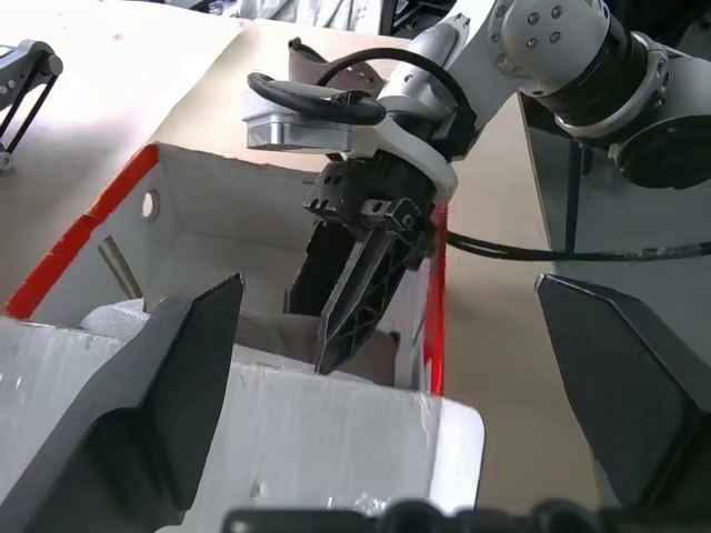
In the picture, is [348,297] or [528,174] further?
[528,174]

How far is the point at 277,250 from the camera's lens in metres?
0.33

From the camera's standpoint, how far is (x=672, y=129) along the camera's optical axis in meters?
0.25

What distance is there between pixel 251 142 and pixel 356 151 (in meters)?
0.05

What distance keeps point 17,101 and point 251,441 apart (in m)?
0.35

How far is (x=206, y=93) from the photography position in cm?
48.5

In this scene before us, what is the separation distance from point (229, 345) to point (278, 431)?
0.11 meters

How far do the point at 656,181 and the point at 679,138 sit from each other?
3.2 cm

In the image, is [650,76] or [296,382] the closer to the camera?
[296,382]

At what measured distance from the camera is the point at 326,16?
3.209 feet

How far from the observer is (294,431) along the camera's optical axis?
187mm

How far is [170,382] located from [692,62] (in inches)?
12.53

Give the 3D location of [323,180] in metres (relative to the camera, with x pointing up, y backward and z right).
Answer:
(0.044, -0.224, -0.016)

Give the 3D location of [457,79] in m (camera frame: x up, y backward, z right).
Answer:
(0.097, -0.226, 0.053)

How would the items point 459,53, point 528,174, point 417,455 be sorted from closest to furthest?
point 417,455 < point 459,53 < point 528,174

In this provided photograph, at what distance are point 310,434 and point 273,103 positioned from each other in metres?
0.14

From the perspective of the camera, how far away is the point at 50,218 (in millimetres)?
339

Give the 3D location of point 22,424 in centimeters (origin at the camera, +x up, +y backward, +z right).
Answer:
(-6.9, -18.8, -14.4)

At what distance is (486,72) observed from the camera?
0.741ft

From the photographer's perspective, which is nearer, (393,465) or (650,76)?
(393,465)

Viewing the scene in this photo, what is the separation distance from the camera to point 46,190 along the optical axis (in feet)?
1.18

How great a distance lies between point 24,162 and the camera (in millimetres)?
380

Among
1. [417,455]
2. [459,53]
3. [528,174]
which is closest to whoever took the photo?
[417,455]
